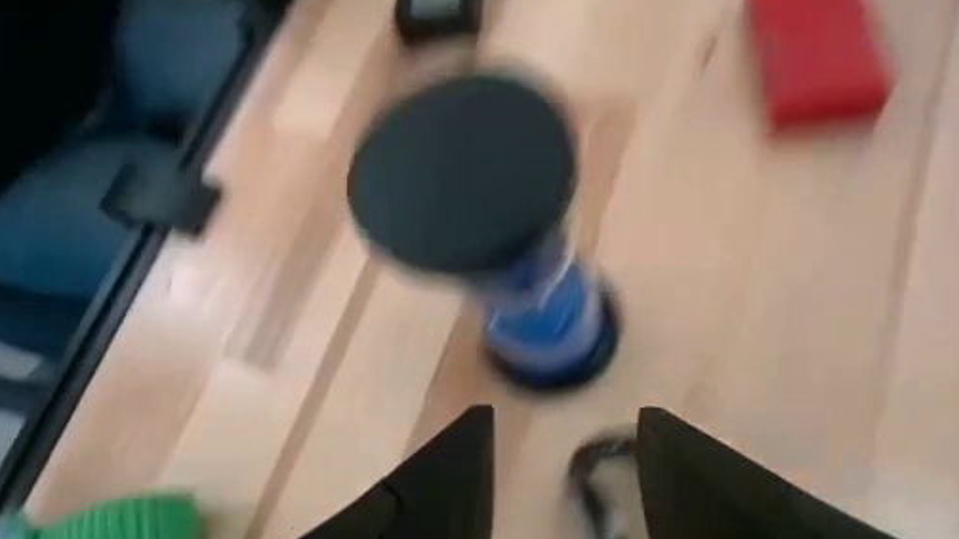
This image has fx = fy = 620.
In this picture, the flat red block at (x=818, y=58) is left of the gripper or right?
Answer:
My answer: right.
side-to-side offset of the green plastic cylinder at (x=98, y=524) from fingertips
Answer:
13.7 cm left to line up with the green plastic cylinder at (x=98, y=524).
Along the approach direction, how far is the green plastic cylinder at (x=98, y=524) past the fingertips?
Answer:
6.0 cm.
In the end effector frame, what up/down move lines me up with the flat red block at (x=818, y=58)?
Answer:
A correction of 6.7 cm up.
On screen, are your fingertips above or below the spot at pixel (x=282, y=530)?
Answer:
In the photo, the fingertips are above the spot at pixel (x=282, y=530).
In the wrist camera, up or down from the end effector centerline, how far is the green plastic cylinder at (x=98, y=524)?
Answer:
Estimate: 6.8 cm down.
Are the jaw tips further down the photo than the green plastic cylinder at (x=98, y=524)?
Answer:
No.
